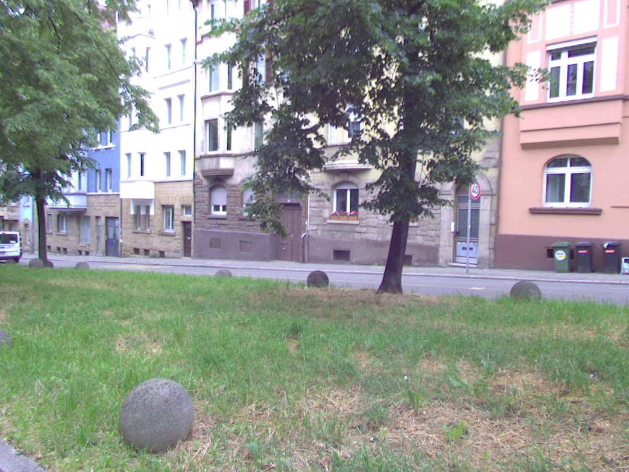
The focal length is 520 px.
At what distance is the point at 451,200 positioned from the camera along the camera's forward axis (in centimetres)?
787

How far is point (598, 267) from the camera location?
15.9 m

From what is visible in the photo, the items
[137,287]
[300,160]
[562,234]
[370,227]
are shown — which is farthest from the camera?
[370,227]

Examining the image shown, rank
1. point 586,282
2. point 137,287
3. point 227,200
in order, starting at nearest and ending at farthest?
1. point 137,287
2. point 586,282
3. point 227,200

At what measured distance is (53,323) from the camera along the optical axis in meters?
7.33

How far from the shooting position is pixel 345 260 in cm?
2284

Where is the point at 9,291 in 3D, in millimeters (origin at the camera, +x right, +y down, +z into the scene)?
(-6930, 1232, 11802)

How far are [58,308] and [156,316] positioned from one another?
6.82 feet

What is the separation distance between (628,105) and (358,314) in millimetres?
12813

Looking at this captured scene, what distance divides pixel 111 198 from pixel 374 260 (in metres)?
22.7

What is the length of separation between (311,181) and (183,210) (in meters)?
22.7

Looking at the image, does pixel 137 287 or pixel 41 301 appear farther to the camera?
pixel 137 287

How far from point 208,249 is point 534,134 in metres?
18.2

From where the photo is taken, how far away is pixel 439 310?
23.7ft

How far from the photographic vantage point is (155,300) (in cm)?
909

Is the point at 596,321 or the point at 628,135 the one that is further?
the point at 628,135

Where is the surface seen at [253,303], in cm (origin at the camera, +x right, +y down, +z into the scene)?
(-98, 106, 838)

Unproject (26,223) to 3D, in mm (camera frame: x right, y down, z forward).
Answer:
(-26354, -1112, 47445)

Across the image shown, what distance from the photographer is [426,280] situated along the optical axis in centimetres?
1605

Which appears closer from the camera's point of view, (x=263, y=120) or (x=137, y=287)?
(x=263, y=120)

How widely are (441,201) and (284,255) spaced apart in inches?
716

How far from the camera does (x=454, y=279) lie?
1626 cm

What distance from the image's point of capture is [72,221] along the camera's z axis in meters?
40.9
